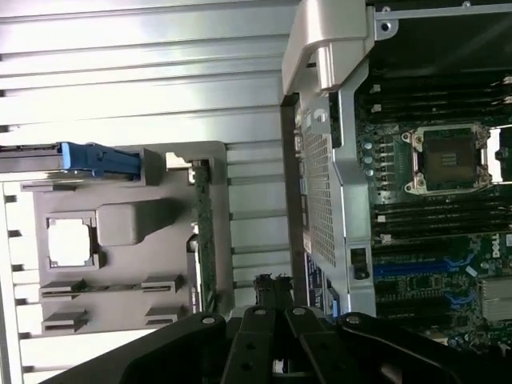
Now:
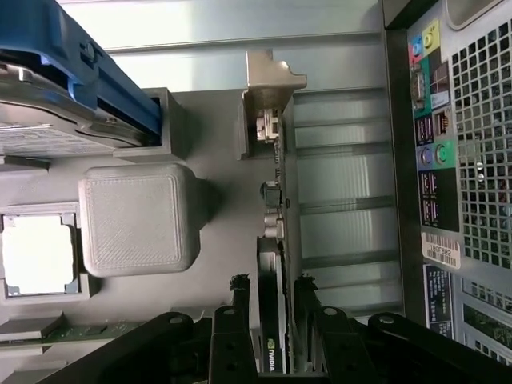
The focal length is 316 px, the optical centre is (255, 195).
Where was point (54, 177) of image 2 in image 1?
[78, 195]
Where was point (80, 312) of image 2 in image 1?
[93, 278]
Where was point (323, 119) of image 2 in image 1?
[245, 160]
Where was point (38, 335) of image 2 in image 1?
[69, 289]
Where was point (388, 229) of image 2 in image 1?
[286, 230]
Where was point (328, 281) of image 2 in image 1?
[248, 262]
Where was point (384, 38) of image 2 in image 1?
[280, 111]
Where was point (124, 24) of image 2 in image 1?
[121, 100]
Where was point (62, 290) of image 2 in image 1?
[83, 264]
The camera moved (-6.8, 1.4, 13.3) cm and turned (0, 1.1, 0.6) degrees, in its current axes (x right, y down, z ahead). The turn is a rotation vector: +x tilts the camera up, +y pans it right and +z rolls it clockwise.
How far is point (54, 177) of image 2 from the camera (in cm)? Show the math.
Match in image 1: (78, 195)
Lens distortion: small
With the camera's turn undone = (78, 195) rotated by (0, -1.1, -0.6) degrees = (70, 197)
Shift in y = 197 - 177 = 20 px
Pixels from centre = 197 - 195 = 2 px
Depth = (focal length * move down - pixels from centre * move ahead) / shift = (316 * 1.4 - 2 * 13.3) / 20 = (442.4 - 26.6) / 20 = 415.8 / 20 = 20.8 cm
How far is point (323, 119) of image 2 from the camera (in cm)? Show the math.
Match in image 1: (245, 160)
Lens distortion: small
With the camera's turn undone = (245, 160) rotated by (0, -1.1, -0.6) degrees = (239, 160)
Shift in x = 239 - 323 = -84 px
Pixels from centre = 239 - 255 = -16 px
Depth = (focal length * move right - pixels from centre * move ahead) / shift = (316 * (-6.8) - (-16) * 13.3) / (-84) = (-2148.8 - (-212.8)) / (-84) = -1936 / (-84) = 23.0 cm
